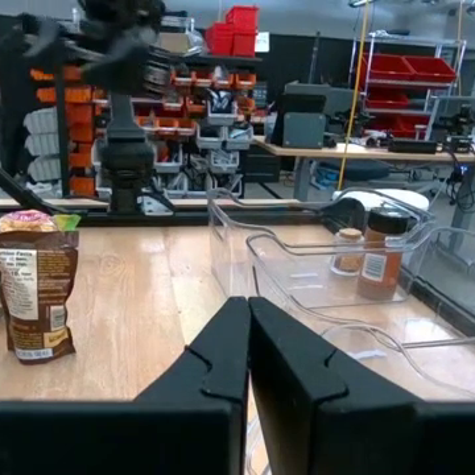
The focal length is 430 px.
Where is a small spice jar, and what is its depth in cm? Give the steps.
Pixel: (388, 222)
Endpoints: (374, 300), (390, 209)
Size in pixels = sqrt((390 - 374)^2 + (300 - 209)^2) = 92 px
True size: about 10.9 cm
Distance = focal length * true size / size in pixels = 430 * 10.9 / 92 = 50.9 cm
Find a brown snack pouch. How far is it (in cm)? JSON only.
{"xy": [33, 255], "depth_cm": 34.6}
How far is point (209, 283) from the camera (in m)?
0.552
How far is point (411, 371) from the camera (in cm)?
39.3
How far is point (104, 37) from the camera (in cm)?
47.7
